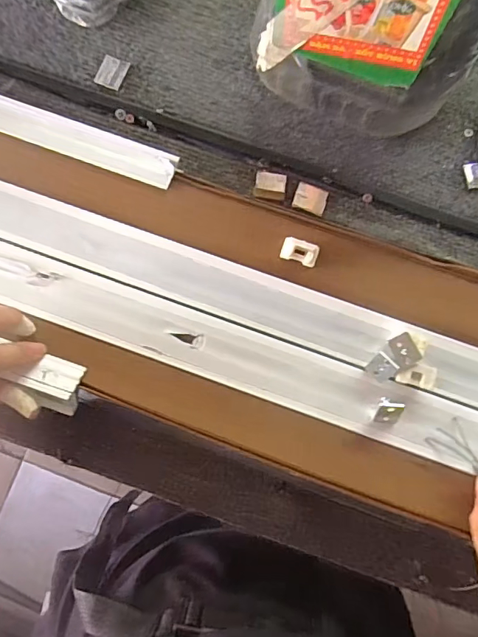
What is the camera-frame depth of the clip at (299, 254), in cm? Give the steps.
Edges: (281, 246), (317, 258)
True size parallel to the image plane ≈ 2.6 cm
Size in the image = sqrt((317 - 281)^2 + (258 - 246)^2) = 38 px
Focal length ≈ 470 px
Depth = focal length * true size / size in the image = 470 * 2.6 / 38 = 32.2 cm
